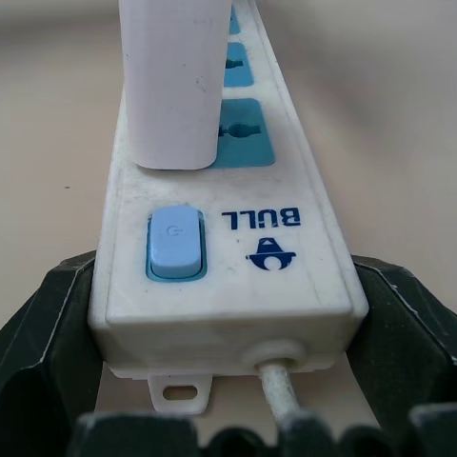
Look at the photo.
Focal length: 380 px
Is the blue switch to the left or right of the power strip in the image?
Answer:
left
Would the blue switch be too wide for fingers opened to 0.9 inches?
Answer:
no
